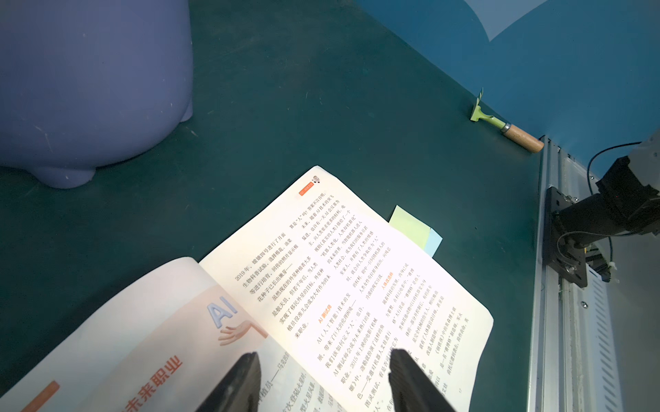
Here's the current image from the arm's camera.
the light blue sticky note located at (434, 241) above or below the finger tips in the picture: above
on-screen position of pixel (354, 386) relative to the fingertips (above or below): below
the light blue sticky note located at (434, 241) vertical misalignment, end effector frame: 6.4 centimeters down
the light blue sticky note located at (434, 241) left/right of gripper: right
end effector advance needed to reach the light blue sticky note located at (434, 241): 17.2 centimeters
